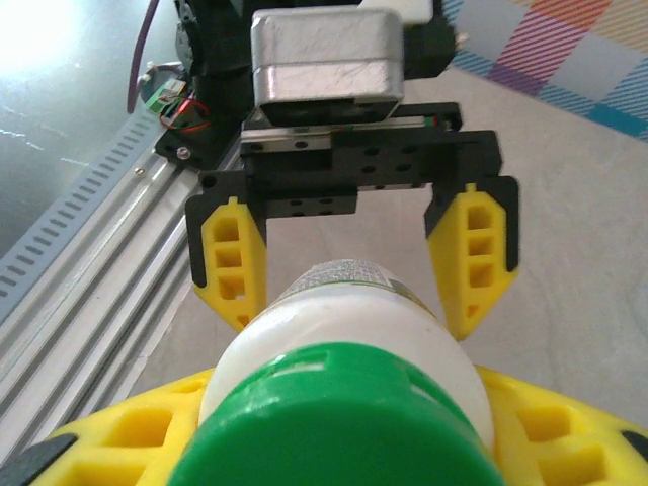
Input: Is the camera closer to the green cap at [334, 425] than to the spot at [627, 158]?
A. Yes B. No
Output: A
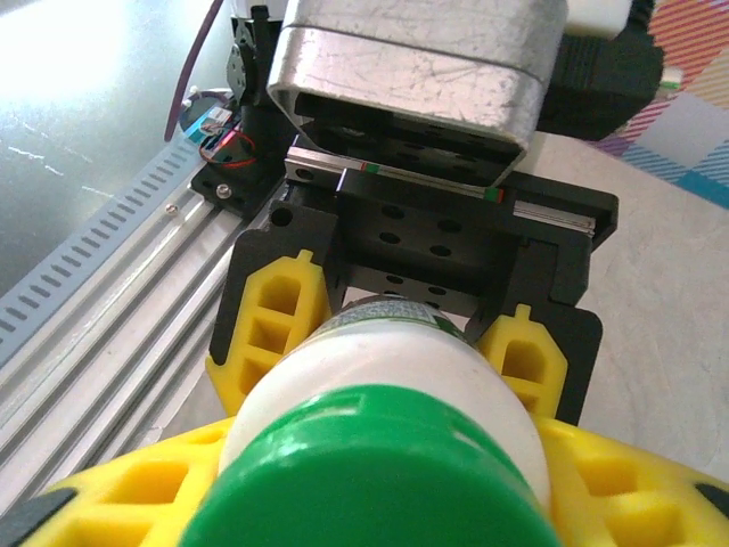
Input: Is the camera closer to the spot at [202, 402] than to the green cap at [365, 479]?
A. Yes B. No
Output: B
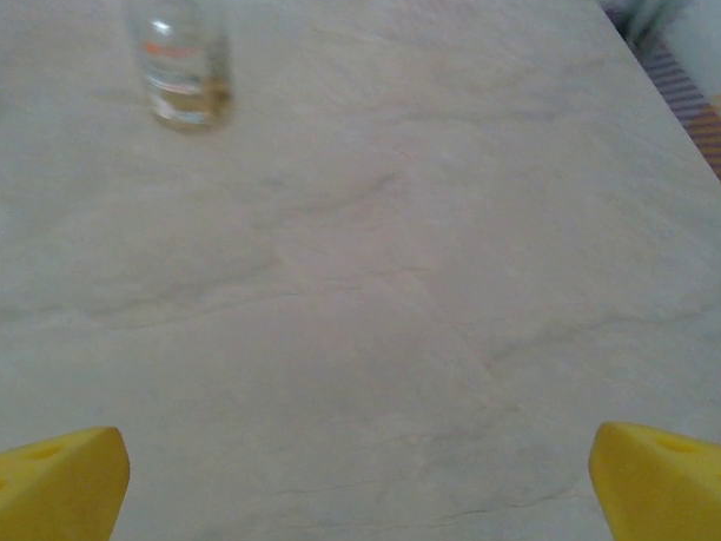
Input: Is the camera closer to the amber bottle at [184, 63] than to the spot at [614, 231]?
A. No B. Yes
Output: B
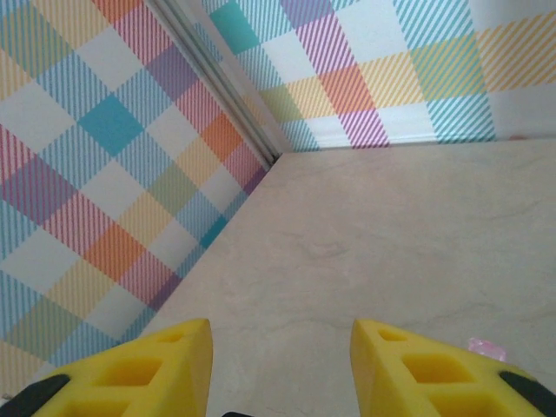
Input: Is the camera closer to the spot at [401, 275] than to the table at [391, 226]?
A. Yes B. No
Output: A
